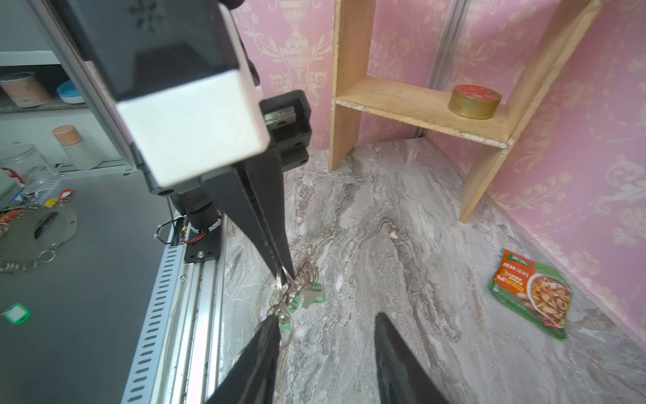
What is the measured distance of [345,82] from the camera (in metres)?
0.581

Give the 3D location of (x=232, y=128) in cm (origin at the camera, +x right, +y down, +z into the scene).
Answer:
(-2.5, -1.7, 6.1)

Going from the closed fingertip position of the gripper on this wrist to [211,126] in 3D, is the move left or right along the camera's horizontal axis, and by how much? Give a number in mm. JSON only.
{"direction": "left", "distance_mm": 28}

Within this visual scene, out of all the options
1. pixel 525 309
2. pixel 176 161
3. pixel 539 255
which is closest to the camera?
pixel 176 161

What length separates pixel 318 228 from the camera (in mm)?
556

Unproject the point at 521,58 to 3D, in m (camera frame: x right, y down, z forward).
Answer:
(0.471, -0.312, 0.543)

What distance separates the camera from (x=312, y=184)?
0.666 metres

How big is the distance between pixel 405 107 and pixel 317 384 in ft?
1.769

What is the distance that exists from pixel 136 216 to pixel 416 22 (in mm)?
923

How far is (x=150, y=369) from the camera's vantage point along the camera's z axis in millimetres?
354

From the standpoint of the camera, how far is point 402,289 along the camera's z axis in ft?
1.492

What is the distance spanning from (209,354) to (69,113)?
750 millimetres

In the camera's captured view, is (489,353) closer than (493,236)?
Yes

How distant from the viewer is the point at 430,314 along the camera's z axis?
42.3 centimetres

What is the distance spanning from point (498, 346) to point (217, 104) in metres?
0.533

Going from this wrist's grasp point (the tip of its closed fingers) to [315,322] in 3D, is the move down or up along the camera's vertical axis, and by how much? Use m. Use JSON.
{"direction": "down", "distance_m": 0.160}

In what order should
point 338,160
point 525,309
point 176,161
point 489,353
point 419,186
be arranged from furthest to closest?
point 338,160, point 419,186, point 525,309, point 489,353, point 176,161

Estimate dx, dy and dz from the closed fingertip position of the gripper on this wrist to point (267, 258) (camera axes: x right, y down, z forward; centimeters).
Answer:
(-3.5, -1.5, 4.7)

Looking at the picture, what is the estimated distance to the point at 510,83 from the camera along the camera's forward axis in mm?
574

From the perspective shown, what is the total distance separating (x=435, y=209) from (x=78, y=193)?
0.971m

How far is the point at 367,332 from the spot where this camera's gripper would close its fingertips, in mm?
358

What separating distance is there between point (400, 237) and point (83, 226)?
75.8 centimetres

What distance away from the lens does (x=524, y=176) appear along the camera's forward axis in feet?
1.882

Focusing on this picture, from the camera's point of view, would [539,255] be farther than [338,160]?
No

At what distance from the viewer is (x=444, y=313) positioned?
42.4cm

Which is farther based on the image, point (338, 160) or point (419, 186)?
point (338, 160)

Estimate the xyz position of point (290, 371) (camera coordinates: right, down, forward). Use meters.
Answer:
(-0.055, 0.257, 0.357)
